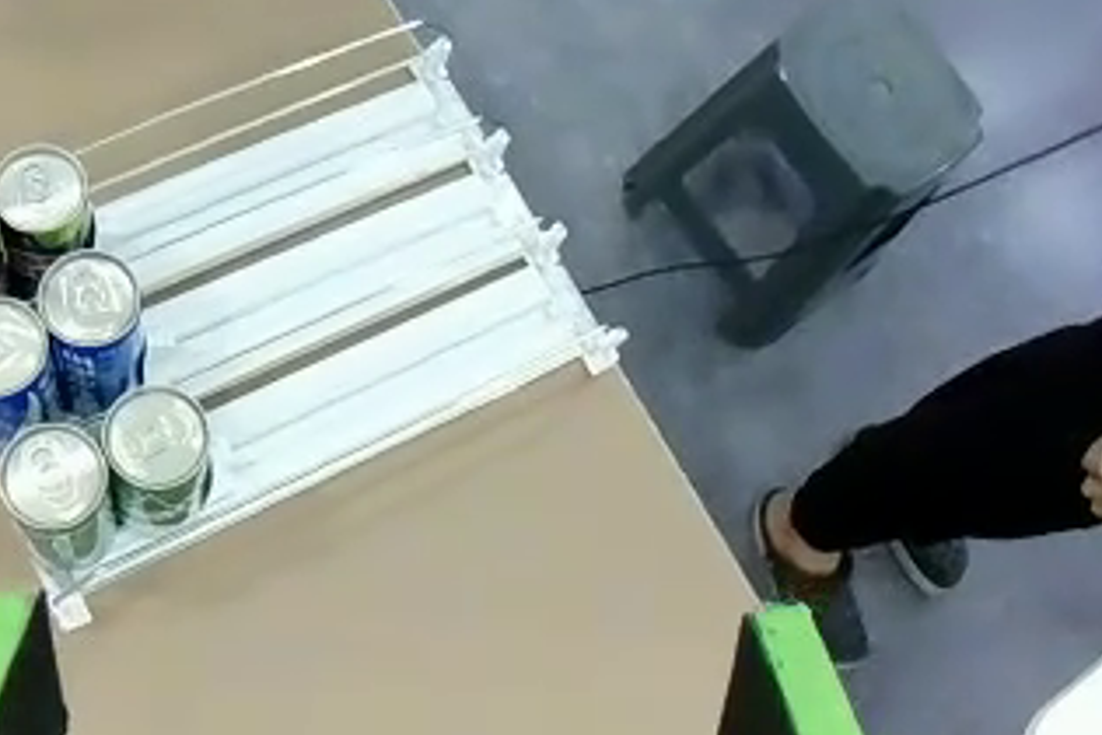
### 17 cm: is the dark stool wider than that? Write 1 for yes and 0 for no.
1

